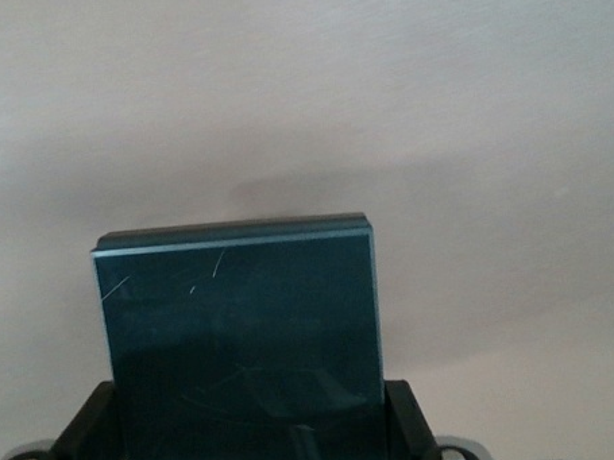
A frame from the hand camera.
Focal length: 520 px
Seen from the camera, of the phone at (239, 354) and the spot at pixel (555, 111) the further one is the spot at pixel (555, 111).
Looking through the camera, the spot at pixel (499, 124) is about 19cm away.
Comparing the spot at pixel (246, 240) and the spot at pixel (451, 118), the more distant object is the spot at pixel (451, 118).
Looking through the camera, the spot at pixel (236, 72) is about 18cm away.
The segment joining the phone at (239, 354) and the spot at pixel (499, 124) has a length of 12cm.
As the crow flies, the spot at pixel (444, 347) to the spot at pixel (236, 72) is 13cm.
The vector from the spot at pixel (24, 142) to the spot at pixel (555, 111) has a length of 19cm.
